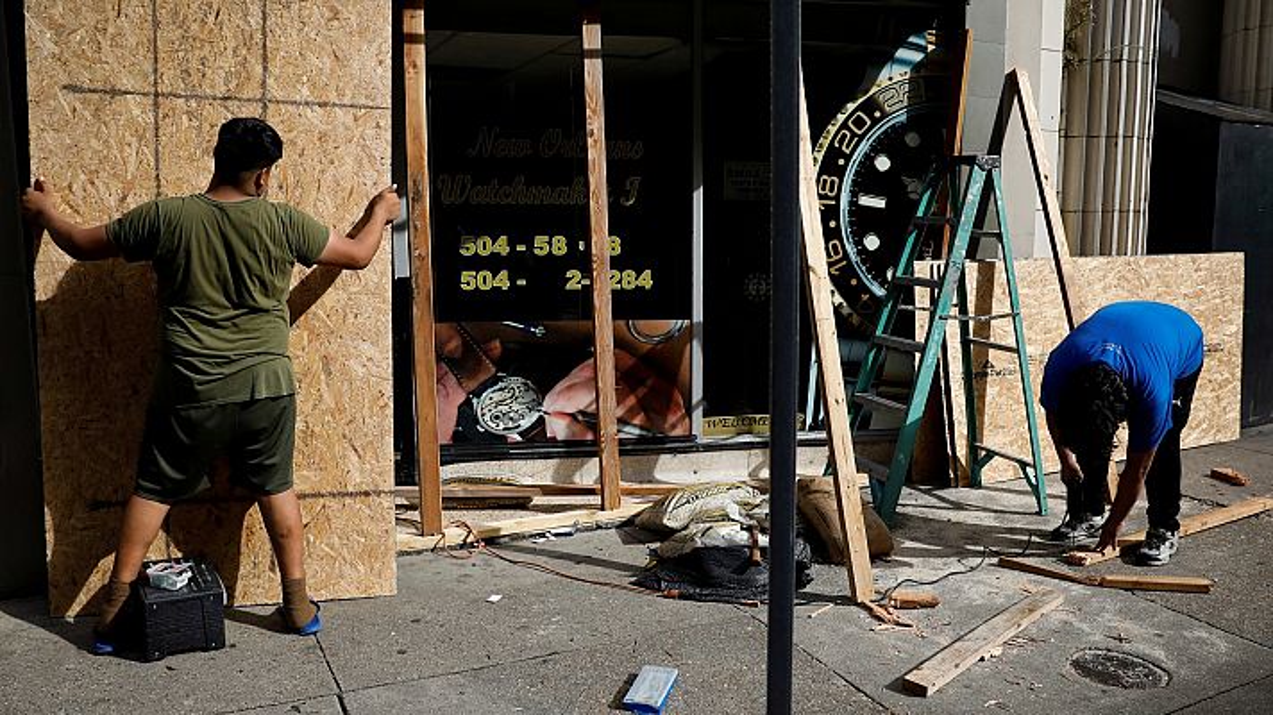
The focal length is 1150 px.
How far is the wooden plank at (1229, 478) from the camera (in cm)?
769.9
